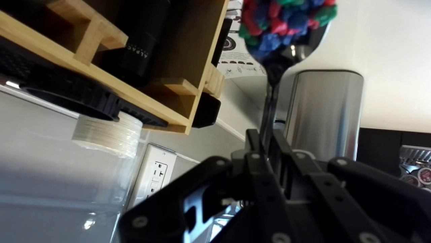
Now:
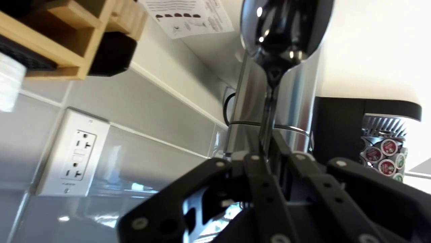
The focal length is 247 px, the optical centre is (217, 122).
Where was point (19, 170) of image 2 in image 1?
[116, 195]
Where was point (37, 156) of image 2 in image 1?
[128, 183]
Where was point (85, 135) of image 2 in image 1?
[159, 165]
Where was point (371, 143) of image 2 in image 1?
[408, 171]
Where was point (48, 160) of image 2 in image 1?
[134, 187]
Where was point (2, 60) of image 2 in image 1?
[134, 122]
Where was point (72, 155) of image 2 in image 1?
[151, 182]
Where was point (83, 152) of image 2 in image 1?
[158, 179]
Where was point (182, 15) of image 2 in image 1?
[237, 62]
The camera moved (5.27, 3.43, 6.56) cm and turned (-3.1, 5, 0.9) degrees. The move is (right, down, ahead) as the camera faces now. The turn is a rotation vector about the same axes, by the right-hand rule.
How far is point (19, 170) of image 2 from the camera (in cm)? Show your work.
Same point in image 1: (116, 195)
Lens distortion: small
Corrected for the turn = (116, 195) rotated by (3.1, -5, -0.9) degrees = (93, 185)
Shift in x = 93 − 19 = 74 px
Pixels from centre = 93 − 217 = -124 px
Depth = (focal length × move right − pixels from centre × move ahead) ÷ shift = (247 × 5.27 − (-124) × 6.56) ÷ 74 = (1301.69 − (-813.44)) ÷ 74 = 2115.13 ÷ 74 = 28.6 cm
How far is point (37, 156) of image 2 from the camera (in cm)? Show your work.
Same point in image 1: (128, 183)
Lens distortion: small
Corrected for the turn = (128, 183) rotated by (3.1, -5, -0.9) degrees = (105, 172)
Shift in x = 105 − 37 = 68 px
Pixels from centre = 105 − 217 = -112 px
Depth = (focal length × move right − pixels from centre × move ahead) ÷ shift = (247 × 5.27 − (-112) × 6.56) ÷ 68 = (1301.69 − (-734.72)) ÷ 68 = 2036.41 ÷ 68 = 29.9 cm
